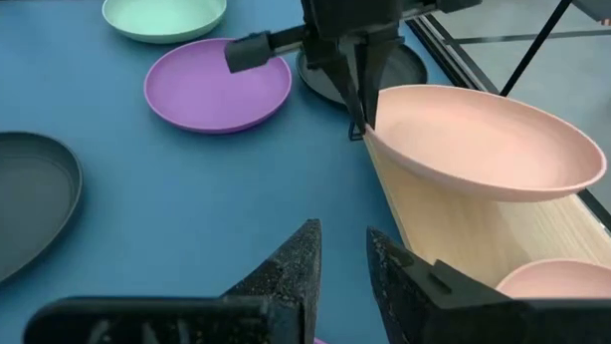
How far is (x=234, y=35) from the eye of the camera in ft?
1.686

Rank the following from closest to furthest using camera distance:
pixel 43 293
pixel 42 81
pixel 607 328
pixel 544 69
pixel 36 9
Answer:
pixel 607 328
pixel 43 293
pixel 42 81
pixel 36 9
pixel 544 69

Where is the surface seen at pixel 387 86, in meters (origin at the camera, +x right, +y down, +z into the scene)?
(0.117, -0.122, 0.458)

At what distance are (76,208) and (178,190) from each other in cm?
10.2

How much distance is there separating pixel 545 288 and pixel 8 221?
19.48 inches

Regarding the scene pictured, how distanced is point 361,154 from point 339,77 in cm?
15.9

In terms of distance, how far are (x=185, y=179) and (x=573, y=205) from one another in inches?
15.74

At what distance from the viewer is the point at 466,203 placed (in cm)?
30.9

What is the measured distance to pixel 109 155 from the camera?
14.55 inches

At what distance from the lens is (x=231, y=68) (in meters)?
0.233

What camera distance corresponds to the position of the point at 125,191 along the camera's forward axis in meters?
0.344

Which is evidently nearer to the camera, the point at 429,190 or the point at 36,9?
the point at 429,190

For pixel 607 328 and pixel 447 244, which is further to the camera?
pixel 447 244

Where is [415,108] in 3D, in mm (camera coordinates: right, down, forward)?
(122, -71, 357)

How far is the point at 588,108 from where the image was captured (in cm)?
181.5

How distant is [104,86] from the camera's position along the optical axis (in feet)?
1.418

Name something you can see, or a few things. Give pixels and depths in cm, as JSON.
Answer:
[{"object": "pink plate", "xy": [483, 141], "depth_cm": 33.8}, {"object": "shelf", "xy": [456, 225], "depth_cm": 29.5}]

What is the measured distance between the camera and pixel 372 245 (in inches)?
3.68
